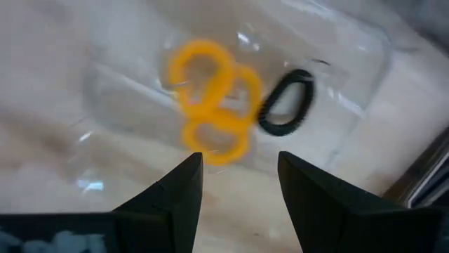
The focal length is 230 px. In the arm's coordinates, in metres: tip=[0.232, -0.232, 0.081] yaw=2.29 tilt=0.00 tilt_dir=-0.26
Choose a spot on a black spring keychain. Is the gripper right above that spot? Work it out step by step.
Black spring keychain: pixel (298, 76)
Spot straight below the gripper: (236, 108)
Offset right in the image ≈ 0.051 m
Offset up in the image ≈ 0.027 m
Image right, in the arm's axes = (cos(yaw), sin(yaw)) = (cos(2.29), sin(2.29)) = (-0.659, 0.752)
Image up, in the arm's axes = (-sin(yaw), cos(yaw)) = (-0.752, -0.659)
Move = offset right * image right + offset up * image up = 0.051 * (-0.659, 0.752) + 0.027 * (-0.752, -0.659) = (-0.054, 0.021) m
Goal = tip + move = (0.232, -0.232) + (-0.054, 0.021) = (0.178, -0.211) m
Distance to move = sqrt((-0.054)^2 + 0.021^2) = 0.058 m
Lined up (within 0.02 m)? 0.058 >= 0.02, so no
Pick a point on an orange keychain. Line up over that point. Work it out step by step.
Orange keychain: pixel (205, 112)
Spot straight below the gripper: (236, 108)
Offset right in the image ≈ -0.027 m
Offset up in the image ≈ -0.005 m
Image right, in the arm's axes = (cos(yaw), sin(yaw)) = (cos(2.29), sin(2.29)) = (-0.659, 0.752)
Image up, in the arm's axes = (-sin(yaw), cos(yaw)) = (-0.752, -0.659)
Move = offset right * image right + offset up * image up = -0.027 * (-0.659, 0.752) + (-0.005) * (-0.752, -0.659) = (0.022, -0.017) m
Goal = tip + move = (0.232, -0.232) + (0.022, -0.017) = (0.254, -0.249) m
Distance to move = sqrt(0.022^2 + (-0.017)^2) = 0.028 m
Lined up before moving (within 0.02 m)? 0.028 >= 0.02, so no
